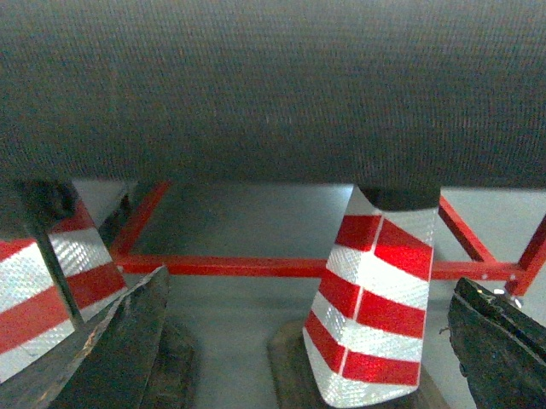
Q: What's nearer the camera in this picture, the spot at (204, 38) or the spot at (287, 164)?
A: spot at (204, 38)
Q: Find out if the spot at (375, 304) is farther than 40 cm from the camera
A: Yes
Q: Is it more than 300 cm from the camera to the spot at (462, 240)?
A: No
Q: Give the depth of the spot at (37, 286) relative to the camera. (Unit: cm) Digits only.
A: 46.8
